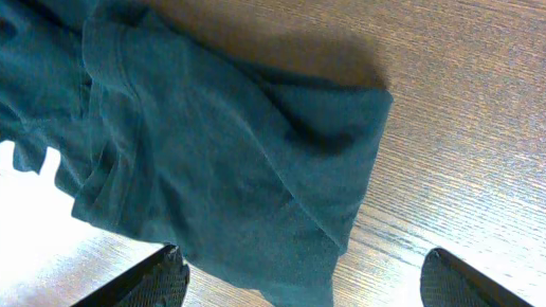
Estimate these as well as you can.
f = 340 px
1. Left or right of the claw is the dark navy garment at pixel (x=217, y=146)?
Left.
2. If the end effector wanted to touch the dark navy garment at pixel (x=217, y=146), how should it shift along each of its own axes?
6.0 cm left, 3.2 cm down, 14.1 cm forward.
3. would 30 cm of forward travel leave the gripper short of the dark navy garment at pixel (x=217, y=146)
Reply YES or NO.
NO.
